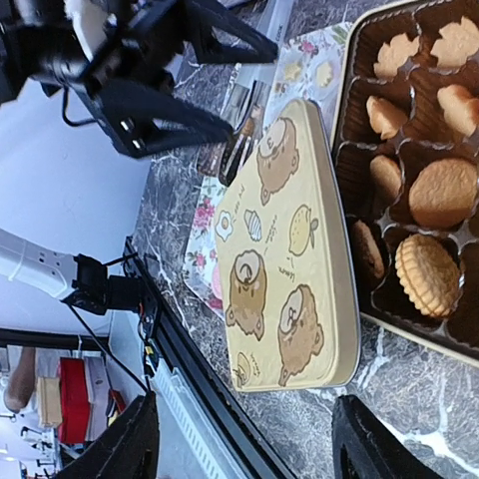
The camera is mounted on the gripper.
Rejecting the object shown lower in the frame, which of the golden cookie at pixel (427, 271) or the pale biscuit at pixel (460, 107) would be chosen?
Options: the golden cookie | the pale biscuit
the pale biscuit
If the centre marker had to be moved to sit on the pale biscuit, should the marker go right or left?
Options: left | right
right
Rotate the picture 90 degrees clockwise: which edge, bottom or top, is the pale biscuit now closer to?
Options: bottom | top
bottom
